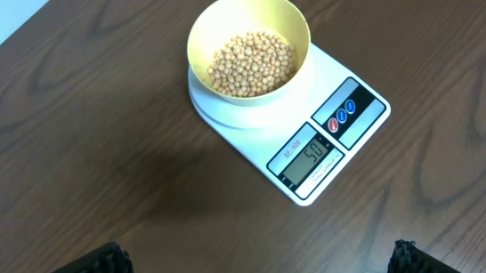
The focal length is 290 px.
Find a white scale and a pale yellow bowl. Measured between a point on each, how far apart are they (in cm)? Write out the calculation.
White scale: pixel (299, 134), depth ≈ 31.3 cm
Pale yellow bowl: pixel (234, 17), depth ≈ 30.9 cm
Difference in the image plane ≈ 14.4 cm
Depth difference = 31.3 − 30.9 = 0.4 cm
Total distance = √(difference in the image plane² + depth difference²) = √(14.4² + 0.4²) = 14.4 cm
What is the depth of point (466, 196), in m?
0.301
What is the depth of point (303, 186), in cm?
30.3
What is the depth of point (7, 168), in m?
0.361
